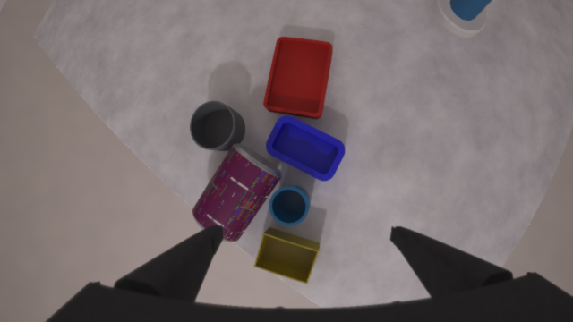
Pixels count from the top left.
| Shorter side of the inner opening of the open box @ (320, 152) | 40 millimetres |
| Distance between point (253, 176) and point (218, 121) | 122 millimetres |
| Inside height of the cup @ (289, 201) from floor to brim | 50 millimetres |
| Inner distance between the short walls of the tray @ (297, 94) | 100 millimetres |
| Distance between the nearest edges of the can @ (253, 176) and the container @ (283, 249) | 22 millimetres |
